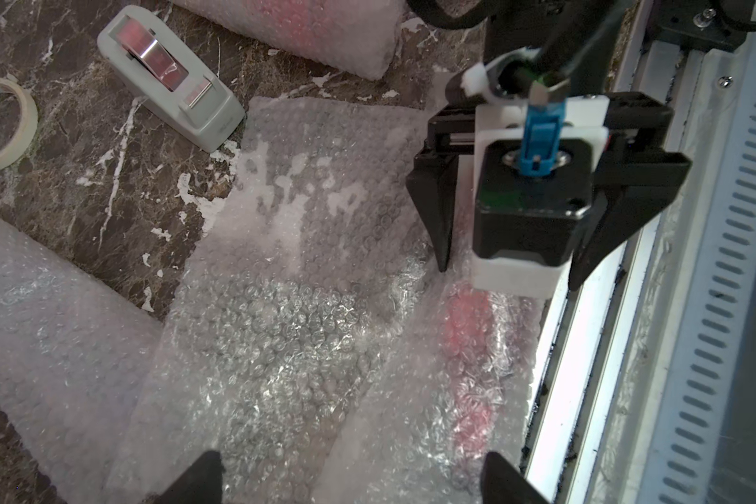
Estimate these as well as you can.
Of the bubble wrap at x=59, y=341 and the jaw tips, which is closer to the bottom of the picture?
the jaw tips

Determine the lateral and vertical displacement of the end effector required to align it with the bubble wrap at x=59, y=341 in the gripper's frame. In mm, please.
195 left, then 41 down

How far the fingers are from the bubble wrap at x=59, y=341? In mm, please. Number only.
230

